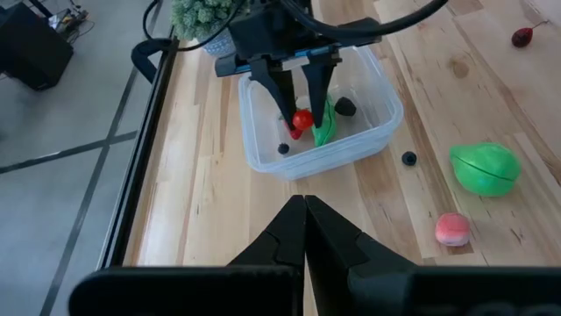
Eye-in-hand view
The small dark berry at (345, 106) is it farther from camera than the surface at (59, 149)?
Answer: No.
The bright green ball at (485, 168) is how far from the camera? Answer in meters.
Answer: It's about 0.241 meters away.
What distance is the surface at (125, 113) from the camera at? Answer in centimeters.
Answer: The depth is 228.8 centimeters.
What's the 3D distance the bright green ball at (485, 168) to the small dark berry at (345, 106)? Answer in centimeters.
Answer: Approximately 16.9 centimeters.
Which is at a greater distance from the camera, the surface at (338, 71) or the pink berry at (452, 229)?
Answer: It would be the surface at (338, 71).
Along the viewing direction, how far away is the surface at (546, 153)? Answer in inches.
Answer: It's about 10.6 inches away.
